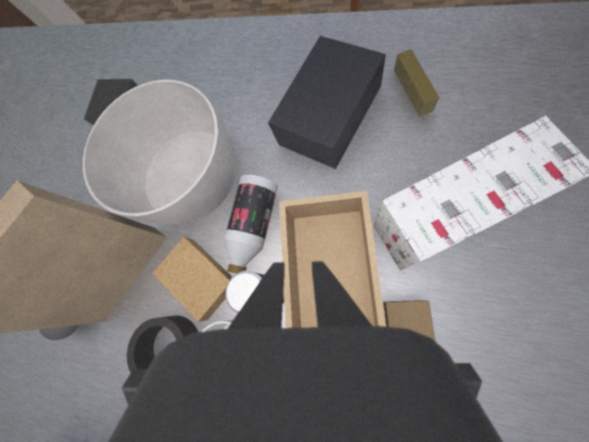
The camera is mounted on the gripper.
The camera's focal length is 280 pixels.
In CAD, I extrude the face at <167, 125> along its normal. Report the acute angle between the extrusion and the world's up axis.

74 deg

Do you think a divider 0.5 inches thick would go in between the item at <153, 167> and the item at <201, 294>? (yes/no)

Yes

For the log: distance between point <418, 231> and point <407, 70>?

12.7 inches

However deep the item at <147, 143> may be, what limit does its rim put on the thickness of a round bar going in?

9.0 inches

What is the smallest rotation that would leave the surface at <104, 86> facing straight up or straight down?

0 deg

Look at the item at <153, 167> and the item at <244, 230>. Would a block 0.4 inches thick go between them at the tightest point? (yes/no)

Yes

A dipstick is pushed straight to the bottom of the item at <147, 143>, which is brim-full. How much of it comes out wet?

4.6 inches

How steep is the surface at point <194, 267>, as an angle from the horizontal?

0 deg

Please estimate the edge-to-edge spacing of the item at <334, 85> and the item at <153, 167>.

2.8 inches

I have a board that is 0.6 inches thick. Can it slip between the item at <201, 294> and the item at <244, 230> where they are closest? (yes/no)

No

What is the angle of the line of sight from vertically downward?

18 deg

